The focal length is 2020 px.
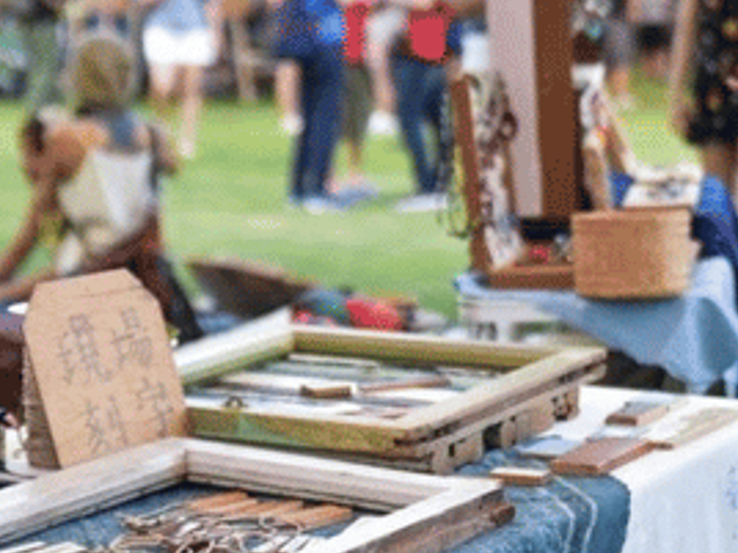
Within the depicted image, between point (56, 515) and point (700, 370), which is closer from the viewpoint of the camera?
point (56, 515)

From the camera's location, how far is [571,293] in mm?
3981

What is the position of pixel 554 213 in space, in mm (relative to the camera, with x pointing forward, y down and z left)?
(4345, -136, -399)

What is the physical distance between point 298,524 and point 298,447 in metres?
0.26

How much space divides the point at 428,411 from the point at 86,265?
308cm

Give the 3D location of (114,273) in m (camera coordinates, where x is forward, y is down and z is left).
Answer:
(2.47, 0.00, 0.31)

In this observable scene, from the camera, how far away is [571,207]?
4348 mm

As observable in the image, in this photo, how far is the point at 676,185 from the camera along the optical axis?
5014 mm

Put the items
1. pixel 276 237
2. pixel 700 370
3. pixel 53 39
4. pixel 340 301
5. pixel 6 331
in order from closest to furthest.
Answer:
pixel 6 331
pixel 700 370
pixel 340 301
pixel 276 237
pixel 53 39

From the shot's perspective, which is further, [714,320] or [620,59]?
[620,59]

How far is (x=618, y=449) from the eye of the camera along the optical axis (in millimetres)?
2522

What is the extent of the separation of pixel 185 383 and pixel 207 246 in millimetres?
6980

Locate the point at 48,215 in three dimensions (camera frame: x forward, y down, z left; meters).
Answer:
(6.16, -0.18, 0.98)

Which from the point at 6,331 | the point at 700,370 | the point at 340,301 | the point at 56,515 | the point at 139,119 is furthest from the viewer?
the point at 139,119

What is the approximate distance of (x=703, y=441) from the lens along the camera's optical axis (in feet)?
8.69

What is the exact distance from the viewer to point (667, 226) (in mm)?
3811

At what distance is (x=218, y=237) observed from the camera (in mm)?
10003

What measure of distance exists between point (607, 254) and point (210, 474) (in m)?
1.62

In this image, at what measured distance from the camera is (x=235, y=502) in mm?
2298

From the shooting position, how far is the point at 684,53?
6.56 m

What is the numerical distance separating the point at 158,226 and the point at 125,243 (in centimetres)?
35

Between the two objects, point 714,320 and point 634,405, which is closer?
point 634,405

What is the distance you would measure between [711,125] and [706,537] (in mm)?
4040
